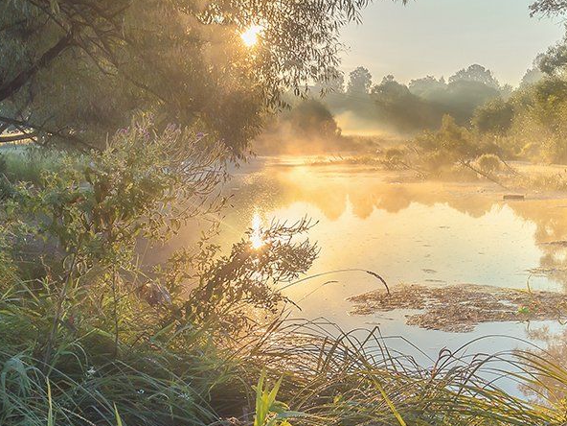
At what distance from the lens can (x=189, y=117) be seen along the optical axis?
10.1 metres

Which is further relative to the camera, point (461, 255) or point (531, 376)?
point (461, 255)

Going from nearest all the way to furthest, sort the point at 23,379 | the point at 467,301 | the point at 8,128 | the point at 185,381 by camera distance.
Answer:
the point at 23,379 → the point at 185,381 → the point at 467,301 → the point at 8,128

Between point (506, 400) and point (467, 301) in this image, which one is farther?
point (467, 301)

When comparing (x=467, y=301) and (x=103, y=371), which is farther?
(x=467, y=301)

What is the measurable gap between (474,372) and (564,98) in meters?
24.3

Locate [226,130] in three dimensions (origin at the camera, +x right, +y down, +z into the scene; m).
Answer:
(-0.66, -0.99, 10.11)

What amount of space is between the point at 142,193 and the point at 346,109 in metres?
58.1

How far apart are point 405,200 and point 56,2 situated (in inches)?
375

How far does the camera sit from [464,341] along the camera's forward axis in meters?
5.44

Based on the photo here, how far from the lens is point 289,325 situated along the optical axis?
13.2 feet

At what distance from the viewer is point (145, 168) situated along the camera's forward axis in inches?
145

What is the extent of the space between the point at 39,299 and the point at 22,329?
1.22 feet

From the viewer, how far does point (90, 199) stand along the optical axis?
145 inches

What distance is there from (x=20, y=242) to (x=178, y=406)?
2.24 meters

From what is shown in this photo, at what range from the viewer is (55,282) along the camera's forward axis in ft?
12.5

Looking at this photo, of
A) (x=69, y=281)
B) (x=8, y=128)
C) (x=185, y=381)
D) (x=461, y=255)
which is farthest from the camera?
(x=8, y=128)

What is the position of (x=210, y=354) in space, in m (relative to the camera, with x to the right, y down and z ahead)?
(-0.27, 0.53, 3.21)

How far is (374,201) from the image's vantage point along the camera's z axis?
16183 mm

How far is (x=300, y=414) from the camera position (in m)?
2.30

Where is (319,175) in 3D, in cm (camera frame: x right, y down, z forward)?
(112, -114, 2517)

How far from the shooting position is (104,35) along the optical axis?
900cm

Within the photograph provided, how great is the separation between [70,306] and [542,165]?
23905mm
